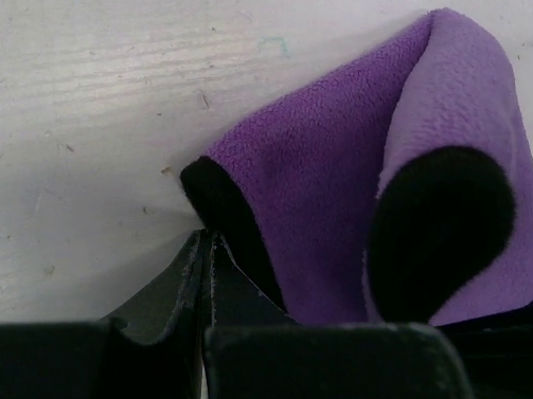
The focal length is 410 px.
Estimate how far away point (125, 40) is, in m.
0.141
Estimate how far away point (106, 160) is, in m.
0.139
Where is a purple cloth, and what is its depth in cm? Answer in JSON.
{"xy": [313, 159], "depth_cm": 16.1}
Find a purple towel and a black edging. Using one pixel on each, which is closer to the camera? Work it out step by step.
Purple towel: pixel (345, 201), depth ≈ 16.4 cm
Black edging: pixel (216, 197), depth ≈ 14.4 cm
Comparison: 14.4 < 16.4
Answer: black edging
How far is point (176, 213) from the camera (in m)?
0.149
